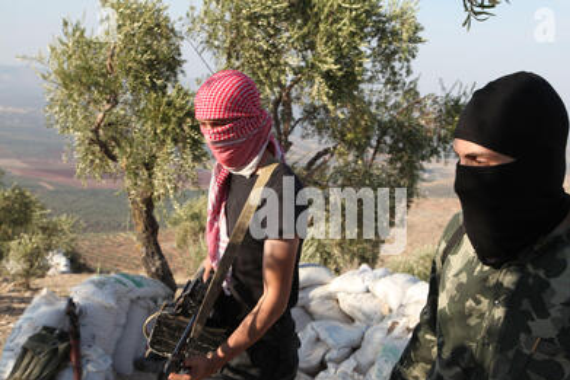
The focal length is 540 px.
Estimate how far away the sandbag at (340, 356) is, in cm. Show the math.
Edge pixels: (324, 357), (352, 353)
True size ≈ 25.7 cm
Size in pixels = √((352 − 324)² + (357 − 353)²) = 28 px
Distance = focal length × true size / size in pixels = 540 × 25.7 / 28 = 495.6 cm
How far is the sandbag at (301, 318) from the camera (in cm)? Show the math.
Edge pixels: (292, 309), (306, 325)
True size ≈ 21.7 cm
Size in pixels = √((306 − 292)² + (325 − 309)²) = 21 px
Distance = focal length × true size / size in pixels = 540 × 21.7 / 21 = 558.0 cm
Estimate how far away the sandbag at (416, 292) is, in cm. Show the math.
Edge pixels: (405, 292), (428, 292)
True size ≈ 21.7 cm
Size in pixels = 428 − 405 = 23 px
Distance = focal length × true size / size in pixels = 540 × 21.7 / 23 = 509.5 cm
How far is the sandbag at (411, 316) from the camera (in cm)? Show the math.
Edge pixels: (405, 320), (424, 303)
True size ≈ 23.3 cm
Size in pixels = √((424 − 405)² + (320 − 303)²) = 25 px
Distance = focal length × true size / size in pixels = 540 × 23.3 / 25 = 503.3 cm
